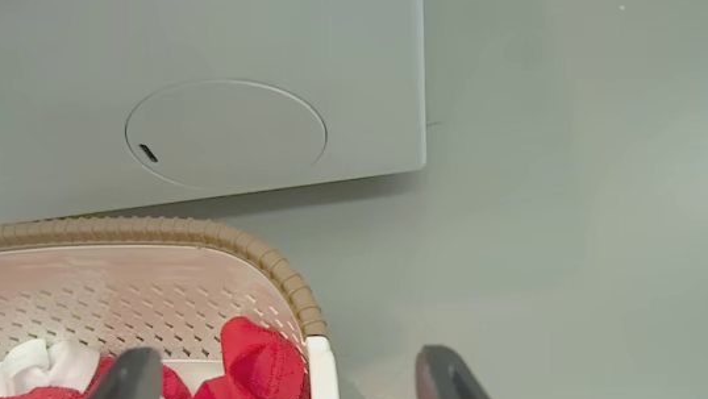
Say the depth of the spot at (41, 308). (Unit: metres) ~0.329 m
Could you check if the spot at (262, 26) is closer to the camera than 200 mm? no
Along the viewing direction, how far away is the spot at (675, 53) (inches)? ~17.6 in
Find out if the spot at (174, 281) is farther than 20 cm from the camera yes
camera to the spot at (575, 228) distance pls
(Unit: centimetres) ~39.8 cm
